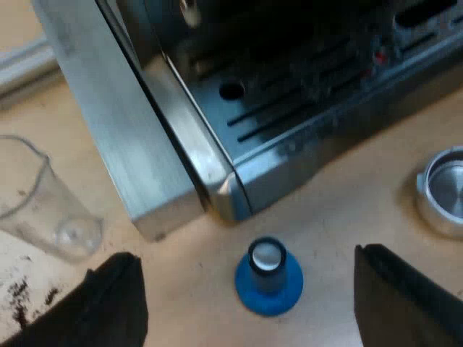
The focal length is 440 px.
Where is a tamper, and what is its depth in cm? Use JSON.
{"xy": [268, 279], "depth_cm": 26.4}
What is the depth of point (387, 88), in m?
0.295
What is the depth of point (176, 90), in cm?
30.3
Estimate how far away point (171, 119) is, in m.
0.297
